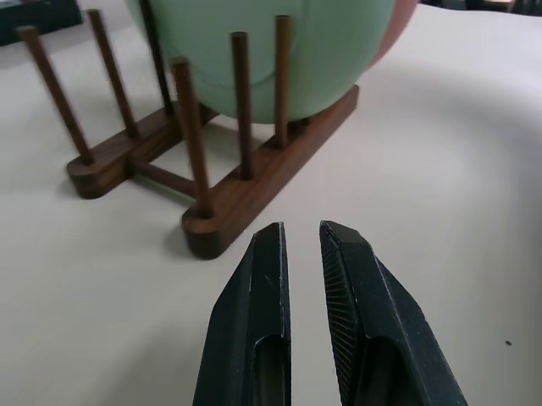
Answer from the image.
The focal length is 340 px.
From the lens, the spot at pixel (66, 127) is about 16.8 cm away.
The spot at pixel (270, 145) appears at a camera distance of 20.1 cm.
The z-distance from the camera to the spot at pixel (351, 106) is 26.4 cm.
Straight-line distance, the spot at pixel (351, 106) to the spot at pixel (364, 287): 22.4 cm.
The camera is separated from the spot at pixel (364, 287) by 6.7 cm.
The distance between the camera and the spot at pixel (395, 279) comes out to 7.1 cm.
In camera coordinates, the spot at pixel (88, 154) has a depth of 18.4 cm.
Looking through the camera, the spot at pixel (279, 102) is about 17.8 cm away.
